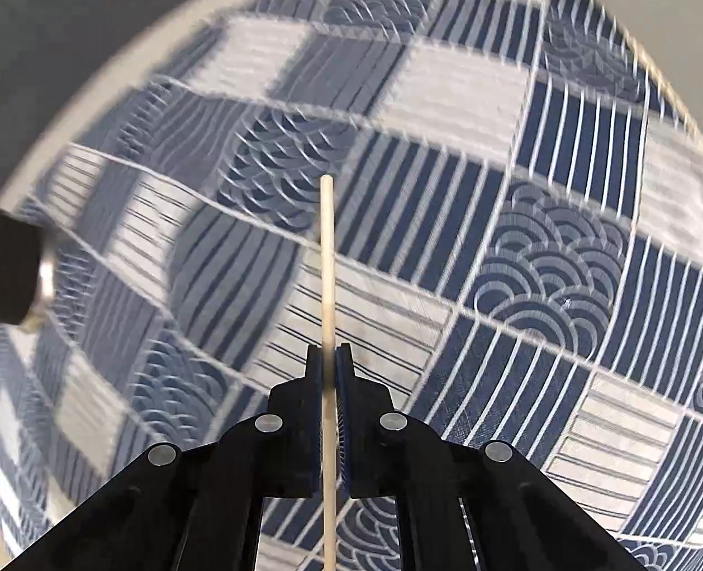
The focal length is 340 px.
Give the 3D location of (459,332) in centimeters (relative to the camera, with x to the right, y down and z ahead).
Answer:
(5.0, 2.1, 15.1)

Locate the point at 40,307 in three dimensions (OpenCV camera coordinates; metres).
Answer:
(-0.273, 0.024, 0.211)

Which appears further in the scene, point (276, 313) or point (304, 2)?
point (304, 2)

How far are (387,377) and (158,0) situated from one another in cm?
38.2

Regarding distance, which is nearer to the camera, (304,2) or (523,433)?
(523,433)

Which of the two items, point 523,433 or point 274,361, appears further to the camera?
point 274,361

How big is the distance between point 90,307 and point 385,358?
0.705 feet

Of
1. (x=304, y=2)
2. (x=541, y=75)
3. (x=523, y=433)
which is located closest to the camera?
(x=523, y=433)

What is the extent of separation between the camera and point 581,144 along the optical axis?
0.15 m

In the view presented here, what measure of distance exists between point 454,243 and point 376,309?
4.8 cm

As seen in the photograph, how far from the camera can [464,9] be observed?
0.17 metres

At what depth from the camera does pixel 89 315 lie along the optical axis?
202mm

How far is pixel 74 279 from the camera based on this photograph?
8.35 inches

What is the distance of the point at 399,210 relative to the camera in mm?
165

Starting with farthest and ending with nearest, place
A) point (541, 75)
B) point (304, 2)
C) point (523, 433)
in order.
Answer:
point (304, 2) > point (541, 75) > point (523, 433)

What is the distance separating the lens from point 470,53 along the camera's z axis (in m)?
0.17

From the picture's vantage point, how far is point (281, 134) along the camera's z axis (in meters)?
0.18

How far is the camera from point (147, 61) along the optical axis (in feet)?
0.78

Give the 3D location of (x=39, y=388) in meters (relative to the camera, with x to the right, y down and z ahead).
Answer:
(-0.285, 0.102, 0.209)

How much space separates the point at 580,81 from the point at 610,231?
97mm

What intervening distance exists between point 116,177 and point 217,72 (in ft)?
0.38

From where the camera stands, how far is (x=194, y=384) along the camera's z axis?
0.17m

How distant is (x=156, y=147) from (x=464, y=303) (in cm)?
22.8
